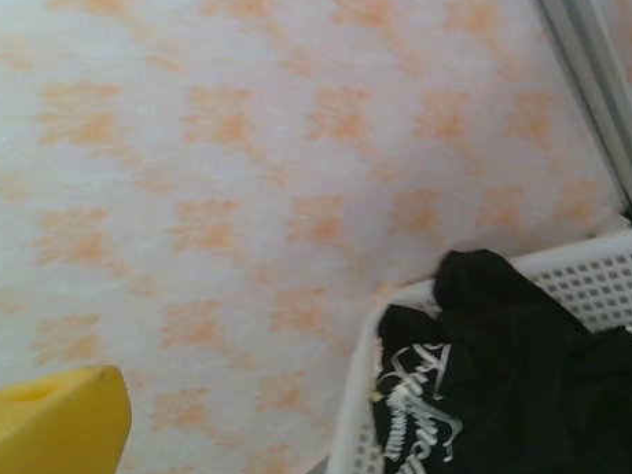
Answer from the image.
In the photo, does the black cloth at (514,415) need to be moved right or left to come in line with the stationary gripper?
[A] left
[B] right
[A]
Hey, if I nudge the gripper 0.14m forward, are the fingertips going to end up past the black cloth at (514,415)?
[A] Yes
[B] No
[B]
